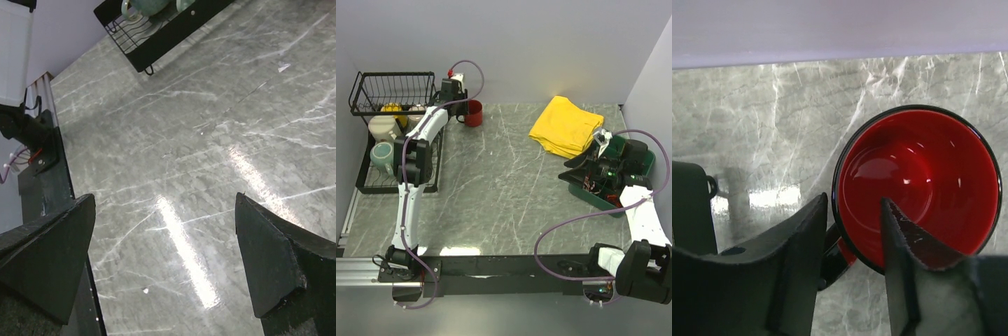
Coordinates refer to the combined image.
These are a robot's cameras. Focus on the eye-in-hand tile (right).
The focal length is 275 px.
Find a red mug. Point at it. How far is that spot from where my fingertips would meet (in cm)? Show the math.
Where the fingertips would meet: pixel (853, 202), depth ~ 14.9 cm
Red mug: pixel (918, 185), depth ~ 20.2 cm
Forward = object depth - fingertip depth = 20.2 - 14.9 = 5.3 cm
Right of the fingertips ~ 4.6 cm
Down from the fingertips ~ -0.6 cm
Distance = sqrt(forward**2 + right**2 + down**2) = sqrt(5.3**2 + 4.6**2 + (-0.6)**2) = 7.0 cm
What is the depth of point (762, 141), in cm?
21.0
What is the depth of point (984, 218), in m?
0.147
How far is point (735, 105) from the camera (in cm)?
20.8
